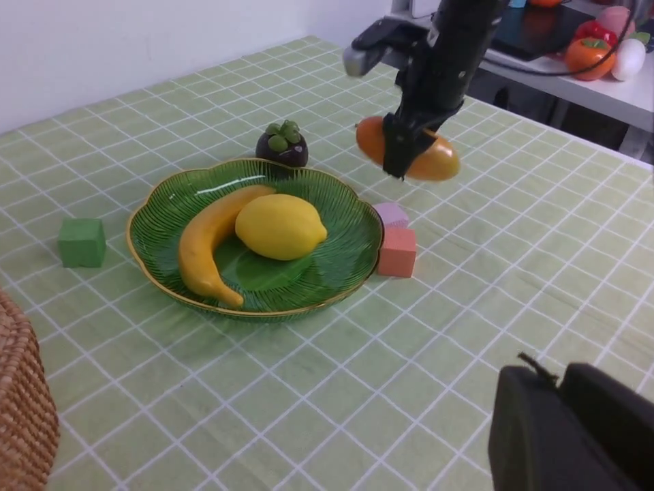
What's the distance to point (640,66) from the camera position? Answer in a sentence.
I'd say 103.7 cm.
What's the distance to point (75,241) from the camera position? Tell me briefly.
Somewhere near 55.0 cm.
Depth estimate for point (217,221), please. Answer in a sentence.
The depth is 59.0 cm.
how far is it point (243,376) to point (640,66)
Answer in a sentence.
My estimate is 89.4 cm.
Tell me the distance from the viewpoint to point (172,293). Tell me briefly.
50.3 cm or so.
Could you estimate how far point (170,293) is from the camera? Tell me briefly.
Maybe 50.3 cm.
